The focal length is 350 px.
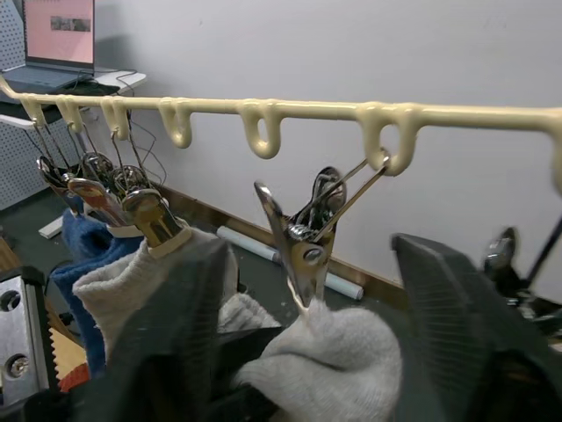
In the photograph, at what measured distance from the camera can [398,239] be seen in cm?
10.4

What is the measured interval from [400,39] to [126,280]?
717mm

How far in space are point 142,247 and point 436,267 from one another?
0.133 m

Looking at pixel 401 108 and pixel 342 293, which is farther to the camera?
pixel 342 293

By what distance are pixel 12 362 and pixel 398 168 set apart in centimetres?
13.1

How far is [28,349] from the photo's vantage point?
0.104 metres

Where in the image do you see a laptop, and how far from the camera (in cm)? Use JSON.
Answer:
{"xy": [57, 31], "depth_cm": 100.9}

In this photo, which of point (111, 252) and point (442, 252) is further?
point (111, 252)

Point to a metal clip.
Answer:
(302,250)

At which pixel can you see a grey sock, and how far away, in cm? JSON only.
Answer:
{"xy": [122, 284], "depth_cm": 17.2}

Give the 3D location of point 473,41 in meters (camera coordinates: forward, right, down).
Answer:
(0.635, 0.360, -0.308)

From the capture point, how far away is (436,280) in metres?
0.082

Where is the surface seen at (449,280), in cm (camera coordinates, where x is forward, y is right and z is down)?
(7.7, 3.8, 1.7)

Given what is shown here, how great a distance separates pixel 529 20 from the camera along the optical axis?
58.3 cm

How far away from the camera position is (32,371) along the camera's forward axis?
10.0 centimetres

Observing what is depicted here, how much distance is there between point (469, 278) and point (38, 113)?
7.61 inches

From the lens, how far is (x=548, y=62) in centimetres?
59.8

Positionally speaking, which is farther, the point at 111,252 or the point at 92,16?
the point at 92,16

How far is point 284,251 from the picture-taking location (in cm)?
11.6

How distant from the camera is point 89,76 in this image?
39.72 inches
